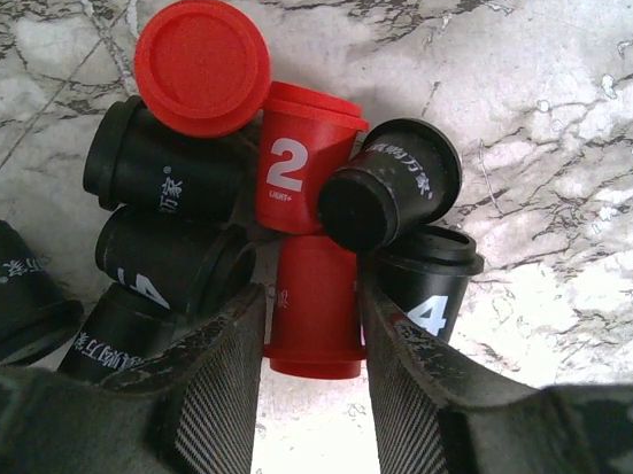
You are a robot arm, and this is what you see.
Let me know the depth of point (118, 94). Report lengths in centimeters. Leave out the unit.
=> 15.6
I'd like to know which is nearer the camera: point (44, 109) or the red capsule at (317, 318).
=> red capsule at (317, 318)
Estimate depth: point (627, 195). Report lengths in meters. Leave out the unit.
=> 0.172
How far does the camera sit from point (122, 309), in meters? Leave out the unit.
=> 0.137
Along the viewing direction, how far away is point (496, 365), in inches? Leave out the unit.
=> 6.8
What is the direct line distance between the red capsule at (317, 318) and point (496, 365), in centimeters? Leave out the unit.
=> 8.4
